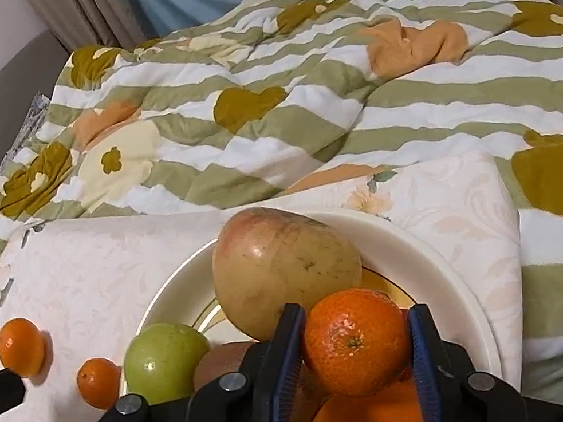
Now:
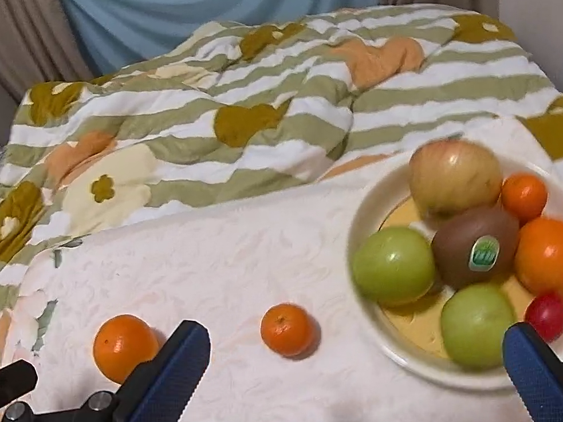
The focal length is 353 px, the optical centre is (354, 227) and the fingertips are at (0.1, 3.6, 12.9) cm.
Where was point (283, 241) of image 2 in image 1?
[141, 284]
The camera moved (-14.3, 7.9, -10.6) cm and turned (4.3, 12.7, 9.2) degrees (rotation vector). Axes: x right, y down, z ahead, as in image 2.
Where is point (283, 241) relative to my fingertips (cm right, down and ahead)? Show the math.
Match in image 1: (141, 284)
Lens distortion: too large to triangulate
Depth ≈ 30.0 cm
Right of the camera = (x − centre x) × depth ÷ focal length = (283 − 354) × 30.0 ÷ 353 = -6.0 cm
Down from the camera = (y − centre y) × depth ÷ focal length = (241 − 227) × 30.0 ÷ 353 = 1.2 cm
From the fingertips = (right, down, depth) − fingertips = (-6.0, 1.2, 30.0) − (0.1, 3.6, 12.9) = (-6.1, -2.4, 17.1) cm
Would closing now pinch that exact spot? no
